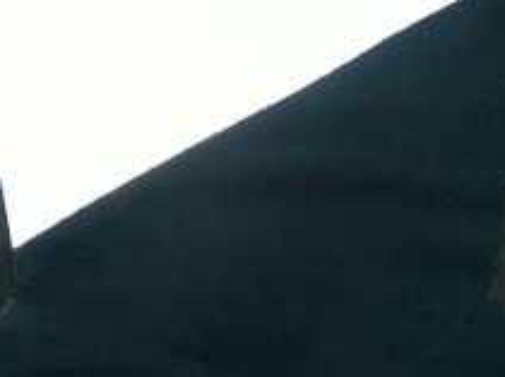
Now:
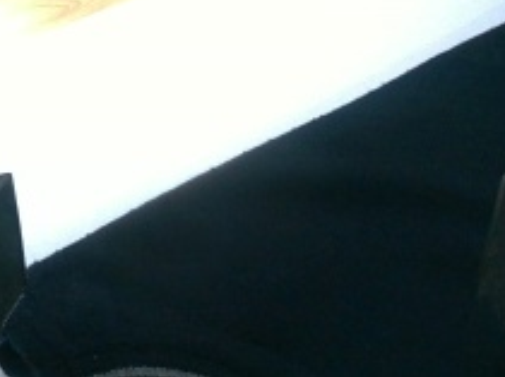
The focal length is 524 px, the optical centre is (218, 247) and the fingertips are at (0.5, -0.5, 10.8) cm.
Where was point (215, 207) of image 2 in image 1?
[156, 209]
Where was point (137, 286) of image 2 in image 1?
[68, 301]
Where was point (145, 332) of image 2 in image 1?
[74, 353]
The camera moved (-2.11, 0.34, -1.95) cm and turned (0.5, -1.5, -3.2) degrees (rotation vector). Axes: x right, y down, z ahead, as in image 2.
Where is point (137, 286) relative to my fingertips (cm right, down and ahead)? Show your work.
In image 1: (68, 301)
Lens distortion: small
Corrected for the turn = (68, 301) rotated by (-0.5, 1.5, 3.2) degrees = (80, 297)
Disparity in x = 80 - 137 = -57 px
Pixels from centre = 80 - 218 = -138 px
Depth = (focal length * move right - pixels from centre * move ahead) / disparity = (524 * (-2.11) - (-138) * (-1.95)) / (-57) = (-1105.64 - 269.1) / (-57) = -1374.74 / (-57) = 24.1 cm
Right of the camera = (x - centre x) * depth / focal length = (137 - 218) * 24.1 / 524 = -3.7 cm
Down from the camera = (y - centre y) * depth / focal length = (286 - 247) * 24.1 / 524 = 1.8 cm
Offset = (right, down, depth) - fingertips = (-3.7, 1.8, 24.1) - (0.5, -0.5, 10.8) = (-4.2, 2.3, 13.3) cm
If I closed now, would that point be between the fingertips? no
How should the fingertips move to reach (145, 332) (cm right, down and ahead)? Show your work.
In image 1: (74, 353)
Lens distortion: small
Corrected for the turn = (74, 353) rotated by (-0.5, 1.5, 3.2) degrees = (83, 349)
Disparity in x = 83 - 145 = -62 px
Pixels from centre = 83 - 218 = -135 px
Depth = (focal length * move right - pixels from centre * move ahead) / disparity = (524 * (-2.11) - (-135) * (-1.95)) / (-62) = (-1105.64 - 263.25) / (-62) = -1368.89 / (-62) = 22.1 cm
Right of the camera = (x - centre x) * depth / focal length = (145 - 218) * 22.1 / 524 = -3.1 cm
Down from the camera = (y - centre y) * depth / focal length = (332 - 247) * 22.1 / 524 = 3.6 cm
Offset = (right, down, depth) - fingertips = (-3.1, 3.6, 22.1) - (0.5, -0.5, 10.8) = (-3.6, 4.1, 11.3) cm
If I closed now, would that point be between the fingertips? no
